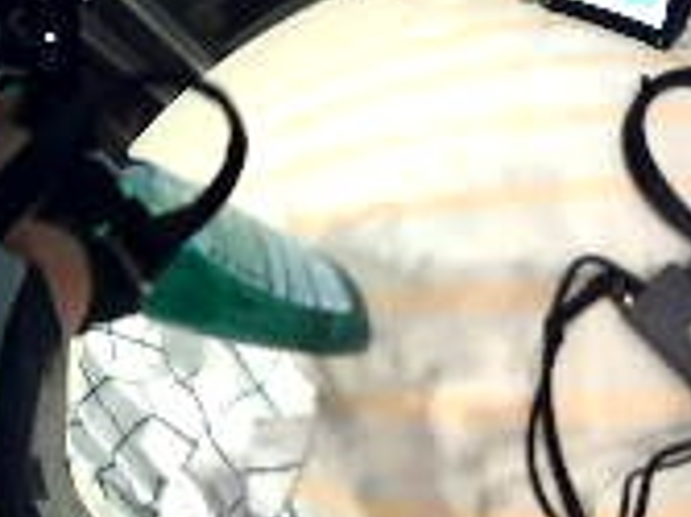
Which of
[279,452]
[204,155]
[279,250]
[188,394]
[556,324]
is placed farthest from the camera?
[204,155]

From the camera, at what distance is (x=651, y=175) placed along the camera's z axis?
131 mm

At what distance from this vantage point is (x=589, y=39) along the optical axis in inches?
7.56

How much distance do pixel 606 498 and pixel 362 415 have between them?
14.6cm

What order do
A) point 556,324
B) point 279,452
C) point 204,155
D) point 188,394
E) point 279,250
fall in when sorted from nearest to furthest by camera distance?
point 556,324, point 279,250, point 279,452, point 188,394, point 204,155

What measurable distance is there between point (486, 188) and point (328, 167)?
13.4 centimetres

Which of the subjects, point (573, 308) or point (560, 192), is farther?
point (560, 192)

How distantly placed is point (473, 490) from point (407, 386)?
0.228 ft

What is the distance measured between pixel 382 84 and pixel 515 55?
0.12 meters

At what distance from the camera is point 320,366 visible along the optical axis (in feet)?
0.71

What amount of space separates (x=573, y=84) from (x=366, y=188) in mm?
174

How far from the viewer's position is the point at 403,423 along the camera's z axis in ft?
0.57

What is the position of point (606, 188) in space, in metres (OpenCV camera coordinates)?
(0.148, -0.044, 0.154)

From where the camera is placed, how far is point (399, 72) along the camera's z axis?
281 mm

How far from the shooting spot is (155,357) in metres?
0.29

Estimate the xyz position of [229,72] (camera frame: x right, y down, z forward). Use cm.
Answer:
(-22.3, -31.7, 52.9)

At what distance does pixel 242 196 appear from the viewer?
0.34m

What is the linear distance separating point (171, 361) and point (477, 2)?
455mm

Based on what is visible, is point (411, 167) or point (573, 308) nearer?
point (573, 308)

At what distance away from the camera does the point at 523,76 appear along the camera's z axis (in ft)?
0.69

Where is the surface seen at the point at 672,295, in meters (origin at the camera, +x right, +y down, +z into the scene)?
(0.152, 0.017, 0.107)

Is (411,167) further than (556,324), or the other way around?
(411,167)

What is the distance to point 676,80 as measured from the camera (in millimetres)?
133
